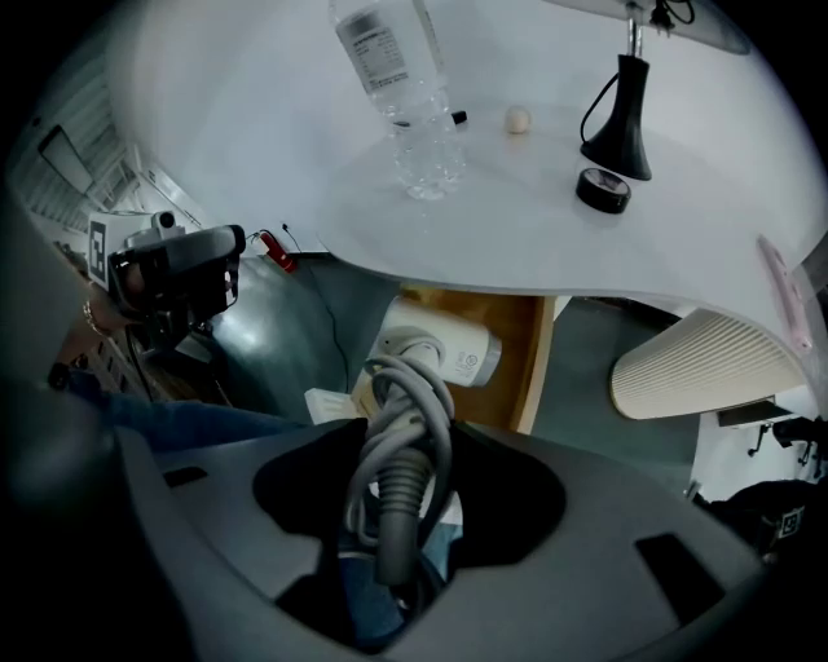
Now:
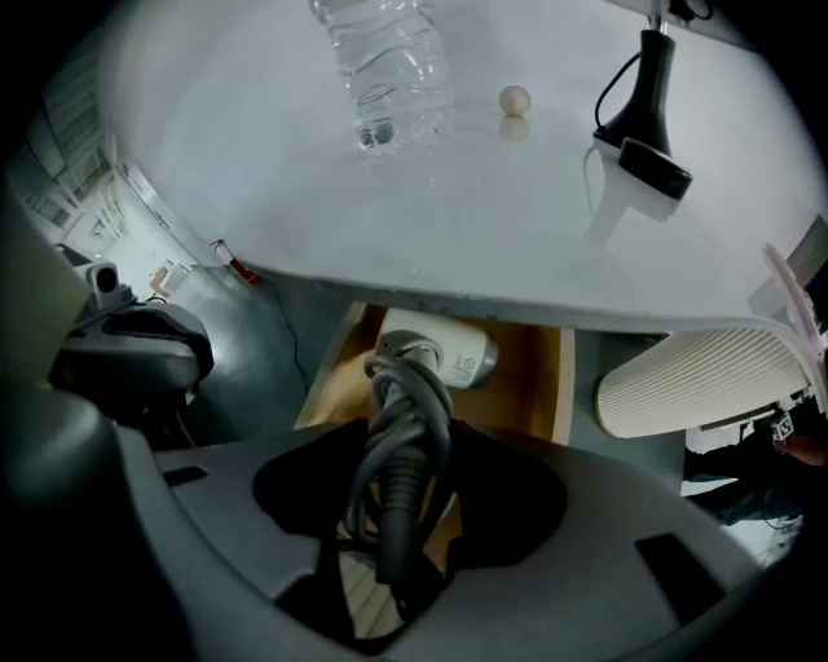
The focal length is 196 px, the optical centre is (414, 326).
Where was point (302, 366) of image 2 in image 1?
[341, 346]
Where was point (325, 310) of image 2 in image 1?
[360, 295]
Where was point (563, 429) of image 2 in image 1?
[542, 371]
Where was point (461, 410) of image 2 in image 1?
hidden
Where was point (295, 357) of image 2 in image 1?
[334, 337]
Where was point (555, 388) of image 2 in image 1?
[539, 344]
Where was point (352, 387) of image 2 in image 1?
hidden
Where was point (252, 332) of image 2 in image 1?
[293, 317]
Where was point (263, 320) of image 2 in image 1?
[302, 305]
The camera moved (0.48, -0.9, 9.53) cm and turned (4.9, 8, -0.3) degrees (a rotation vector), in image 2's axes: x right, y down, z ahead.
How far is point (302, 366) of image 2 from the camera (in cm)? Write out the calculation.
Match in image 1: (341, 346)
Lens distortion: too large to triangulate
Depth by eye ≈ 98.8 cm
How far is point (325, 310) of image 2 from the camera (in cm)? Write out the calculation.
Match in image 1: (360, 295)
Lens distortion: small
With the camera's turn undone = (360, 295) rotated by (-4.9, -8, 0.3) degrees = (330, 311)
Shift in x = 330 − 325 = 5 px, too small to triangulate
Depth by eye ≈ 112.2 cm
